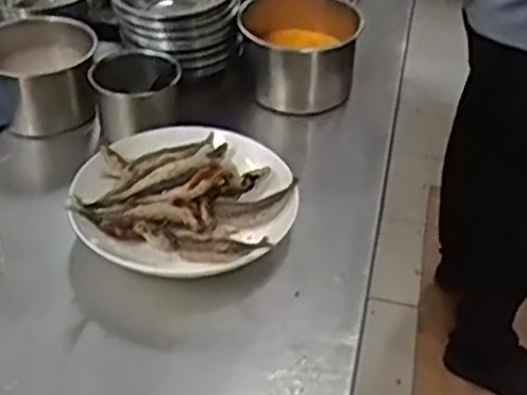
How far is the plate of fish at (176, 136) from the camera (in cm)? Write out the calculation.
Edges: (64, 205), (299, 205)
True size ≈ 27.0 cm
Apparent size = 299 - 64 = 235 px
Focal length ≈ 810 px
Depth = focal length · true size / apparent size = 810 · 27.0 / 235 = 93.1 cm
